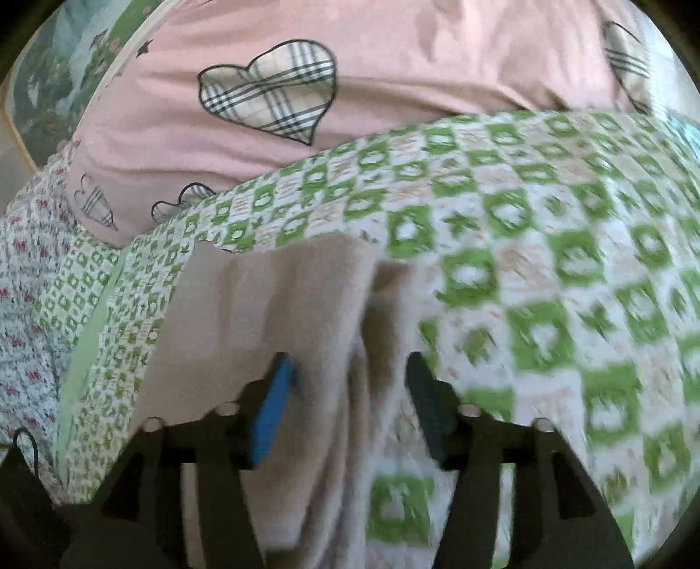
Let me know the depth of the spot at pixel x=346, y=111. 11.8 inches.
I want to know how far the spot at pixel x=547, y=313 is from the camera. 4.9 inches.
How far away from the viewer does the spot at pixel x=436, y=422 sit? 3.0 inches.
